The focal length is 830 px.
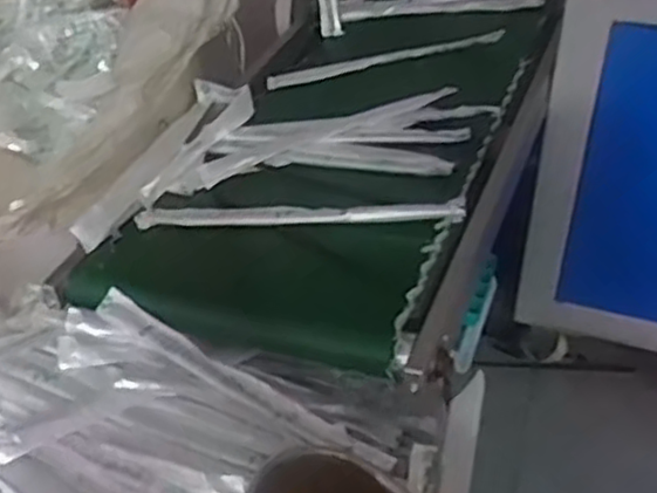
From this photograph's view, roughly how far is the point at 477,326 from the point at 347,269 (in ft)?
0.92

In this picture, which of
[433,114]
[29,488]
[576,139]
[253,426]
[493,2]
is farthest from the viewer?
[493,2]

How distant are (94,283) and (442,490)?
1.275 feet

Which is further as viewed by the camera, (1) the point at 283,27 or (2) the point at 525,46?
(1) the point at 283,27

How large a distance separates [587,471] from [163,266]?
2.128 feet

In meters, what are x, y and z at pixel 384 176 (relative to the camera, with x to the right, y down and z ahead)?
(0.053, -0.067, 0.804)

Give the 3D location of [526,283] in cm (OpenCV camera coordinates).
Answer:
(26.6, 5.1, 114.1)

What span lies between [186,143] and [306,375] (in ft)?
0.96

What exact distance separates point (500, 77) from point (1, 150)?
0.57 meters

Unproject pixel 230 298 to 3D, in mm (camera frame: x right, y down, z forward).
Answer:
(-93, 49, 782)

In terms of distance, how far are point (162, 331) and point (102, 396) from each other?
7.6 cm

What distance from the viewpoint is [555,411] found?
3.733 ft

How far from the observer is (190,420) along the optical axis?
2.087 feet

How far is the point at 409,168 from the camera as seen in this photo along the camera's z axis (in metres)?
0.80

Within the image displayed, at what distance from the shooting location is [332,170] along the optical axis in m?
0.82

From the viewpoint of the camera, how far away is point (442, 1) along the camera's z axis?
106.8 centimetres

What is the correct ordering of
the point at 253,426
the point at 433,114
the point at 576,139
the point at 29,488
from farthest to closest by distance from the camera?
the point at 576,139
the point at 433,114
the point at 253,426
the point at 29,488

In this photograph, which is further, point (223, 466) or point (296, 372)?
point (296, 372)

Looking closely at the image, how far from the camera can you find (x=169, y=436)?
62.4cm

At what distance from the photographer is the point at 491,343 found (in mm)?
1259

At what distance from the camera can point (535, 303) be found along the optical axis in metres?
1.16

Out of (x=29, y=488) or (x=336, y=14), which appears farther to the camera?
(x=336, y=14)

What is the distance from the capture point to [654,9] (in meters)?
0.87
